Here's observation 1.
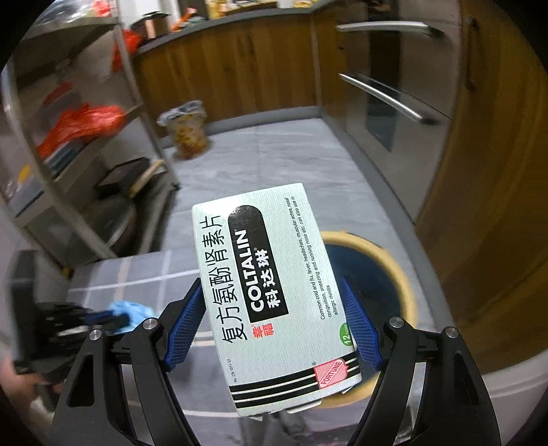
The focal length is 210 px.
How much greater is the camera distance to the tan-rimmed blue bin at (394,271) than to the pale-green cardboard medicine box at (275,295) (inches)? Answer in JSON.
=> {"estimate_in": 6.6}
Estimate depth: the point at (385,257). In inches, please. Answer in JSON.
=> {"estimate_in": 11.2}
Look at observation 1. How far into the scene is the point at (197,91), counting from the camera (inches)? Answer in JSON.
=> {"estimate_in": 41.6}
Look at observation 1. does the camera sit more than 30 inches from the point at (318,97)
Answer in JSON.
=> {"estimate": true}
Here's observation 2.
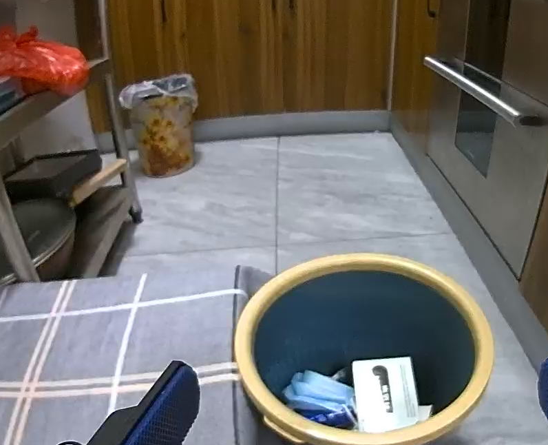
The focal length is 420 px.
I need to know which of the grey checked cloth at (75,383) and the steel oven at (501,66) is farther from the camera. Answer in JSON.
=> {"estimate": "steel oven"}
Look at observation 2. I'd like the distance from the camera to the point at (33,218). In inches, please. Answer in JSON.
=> {"estimate_in": 30.1}
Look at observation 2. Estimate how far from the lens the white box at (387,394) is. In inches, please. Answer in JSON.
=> {"estimate_in": 17.5}
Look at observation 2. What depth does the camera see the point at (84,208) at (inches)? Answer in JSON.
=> {"estimate_in": 40.3}
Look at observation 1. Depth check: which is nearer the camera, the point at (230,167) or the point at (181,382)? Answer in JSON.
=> {"estimate": "point at (181,382)"}
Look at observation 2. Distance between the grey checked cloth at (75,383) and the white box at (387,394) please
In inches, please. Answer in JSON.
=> {"estimate_in": 14.2}
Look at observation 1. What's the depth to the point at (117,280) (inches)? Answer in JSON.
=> {"estimate_in": 14.1}
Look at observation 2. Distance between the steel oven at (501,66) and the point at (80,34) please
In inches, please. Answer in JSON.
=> {"estimate_in": 57.9}
